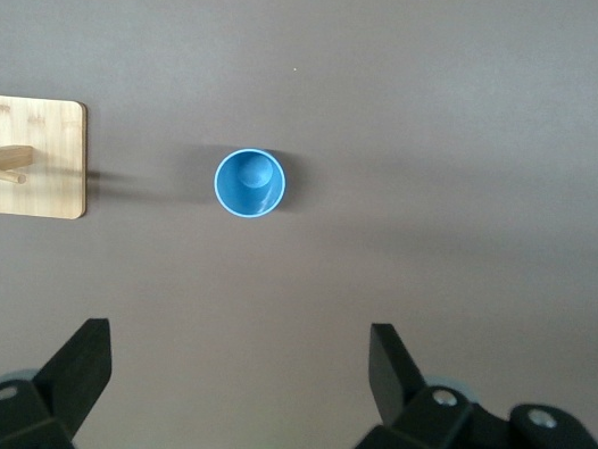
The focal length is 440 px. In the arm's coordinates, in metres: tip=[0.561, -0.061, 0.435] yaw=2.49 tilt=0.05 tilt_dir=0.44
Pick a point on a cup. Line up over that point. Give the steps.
Cup: pixel (250, 185)
Spot straight below the gripper: (267, 187)
Gap right in the picture ~ -0.023 m
Gap up in the picture ~ 0.000 m
Picture right, in the arm's axes = (cos(yaw), sin(yaw)) = (cos(2.49), sin(2.49)) = (-0.795, 0.606)
Picture up, in the arm's axes = (-sin(yaw), cos(yaw)) = (-0.606, -0.795)
Move = gap right * picture right + gap up * picture up = -0.023 * (-0.795, 0.606) + 0.000 * (-0.606, -0.795) = (0.018, -0.014) m
Target = tip + move = (0.561, -0.061) + (0.018, -0.014) = (0.579, -0.075) m
Length of the move = sqrt(0.018**2 + (-0.014)**2) = 0.023 m
Lined up before the move (within 0.02 m)? 0.023 >= 0.02, so no
